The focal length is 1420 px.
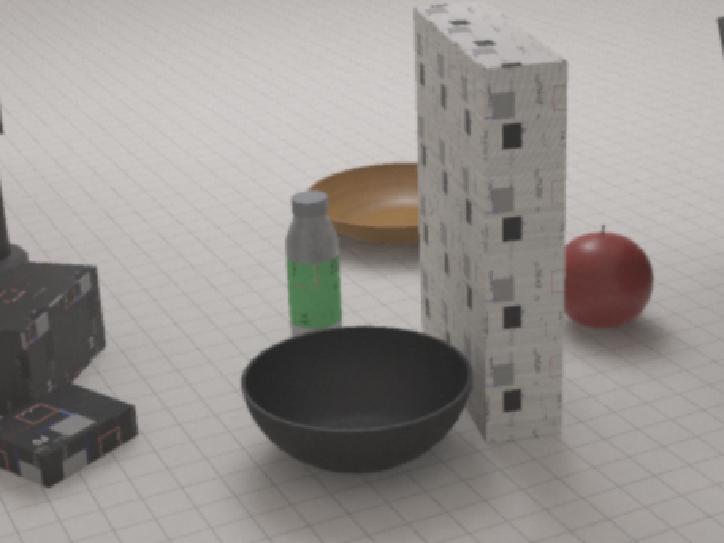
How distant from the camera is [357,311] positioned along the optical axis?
4.100 ft

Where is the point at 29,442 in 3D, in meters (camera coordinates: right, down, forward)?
(-0.236, 0.121, 1.001)

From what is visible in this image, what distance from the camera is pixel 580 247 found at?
1.172 m

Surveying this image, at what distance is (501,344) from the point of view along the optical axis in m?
0.998

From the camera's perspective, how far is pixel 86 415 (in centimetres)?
103.5

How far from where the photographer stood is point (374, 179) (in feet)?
4.899

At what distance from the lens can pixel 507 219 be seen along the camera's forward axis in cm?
96.3

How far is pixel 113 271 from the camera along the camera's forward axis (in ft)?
4.449

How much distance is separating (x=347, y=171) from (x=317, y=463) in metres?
0.571

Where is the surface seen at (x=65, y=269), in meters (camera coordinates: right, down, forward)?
(-0.244, -0.001, 1.165)

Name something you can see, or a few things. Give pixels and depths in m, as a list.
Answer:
- box [57, 434]: 1.010 m
- bowl [357, 396]: 1.075 m
- bottle [312, 265]: 1.161 m

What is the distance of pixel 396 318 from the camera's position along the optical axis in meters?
1.231
